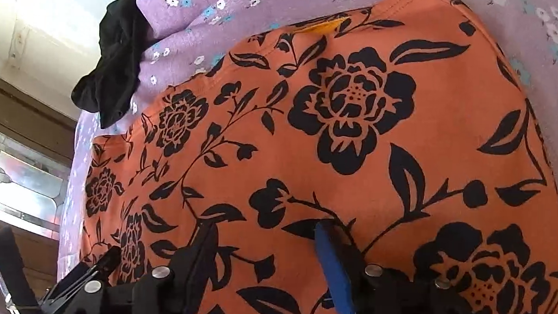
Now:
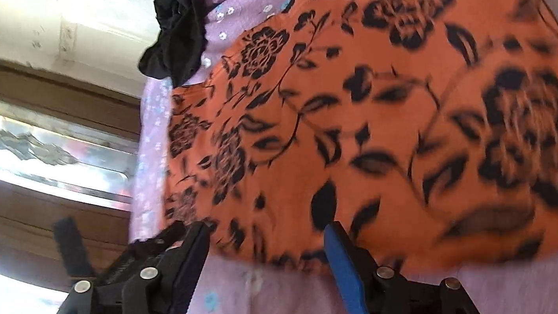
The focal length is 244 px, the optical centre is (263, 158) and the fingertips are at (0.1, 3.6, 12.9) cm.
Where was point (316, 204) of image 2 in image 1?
out of view
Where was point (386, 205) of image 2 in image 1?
out of view
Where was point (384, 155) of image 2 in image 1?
[285, 299]
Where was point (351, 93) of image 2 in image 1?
[258, 213]
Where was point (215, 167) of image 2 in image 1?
[123, 248]
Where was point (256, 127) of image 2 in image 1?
[155, 224]
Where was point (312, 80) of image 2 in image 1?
[217, 183]
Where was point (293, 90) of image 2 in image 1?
[196, 190]
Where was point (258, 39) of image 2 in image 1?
[177, 102]
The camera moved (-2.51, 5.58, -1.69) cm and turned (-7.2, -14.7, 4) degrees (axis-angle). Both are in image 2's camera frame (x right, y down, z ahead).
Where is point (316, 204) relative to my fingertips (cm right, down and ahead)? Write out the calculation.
In image 1: out of view, so can't triangulate
Estimated depth ~ 13.9 cm
Right of the camera = (x - centre x) * depth / focal length = (316 - 263) * 13.9 / 244 = 3.0 cm
Down from the camera = (y - centre y) * depth / focal length = (204 - 158) * 13.9 / 244 = 2.6 cm
Offset = (right, down, depth) - fingertips = (3.0, 2.6, 13.9) - (0.1, 3.6, 12.9) = (2.9, -1.0, 1.0) cm
Would closing now pinch that exact spot? maybe
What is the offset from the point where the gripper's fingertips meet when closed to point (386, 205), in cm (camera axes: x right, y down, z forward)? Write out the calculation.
In image 1: out of view, so can't triangulate
Estimated depth ~ 11.0 cm
Right of the camera ~ 6.2 cm
Down from the camera ~ 2.3 cm
Offset = (right, down, depth) - fingertips = (6.2, 2.3, 11.0) - (0.1, 3.6, 12.9) = (6.1, -1.3, -1.9) cm
Would closing now pinch that exact spot? no
